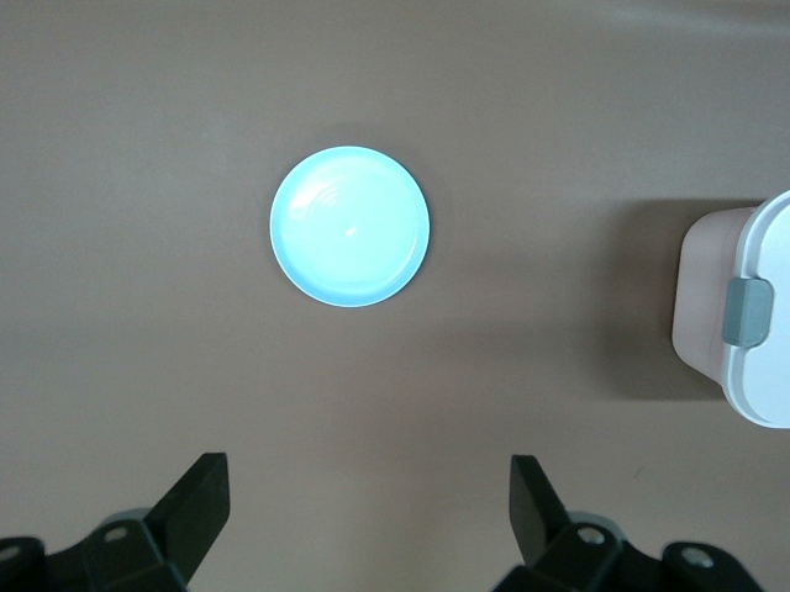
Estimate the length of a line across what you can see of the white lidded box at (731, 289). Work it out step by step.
Real size ≈ 20.7 cm
Opposite edges: (731, 210), (731, 405)
Size in the image = 405 - 210 = 195 px
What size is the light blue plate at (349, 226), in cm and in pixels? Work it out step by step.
Real size ≈ 18.7 cm
Opposite edges: (269, 226), (430, 226)
Size in the image = 430 - 269 = 161 px
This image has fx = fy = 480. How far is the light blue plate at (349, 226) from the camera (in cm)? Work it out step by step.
Distance = focal length * real size / size in the image = 480 * 18.7 / 161 = 55.8 cm
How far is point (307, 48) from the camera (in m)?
0.539
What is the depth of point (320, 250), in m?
0.571
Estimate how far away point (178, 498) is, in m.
0.120
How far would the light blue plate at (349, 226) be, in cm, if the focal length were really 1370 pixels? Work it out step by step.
Distance = focal length * real size / size in the image = 1370 * 18.7 / 161 = 159.1 cm
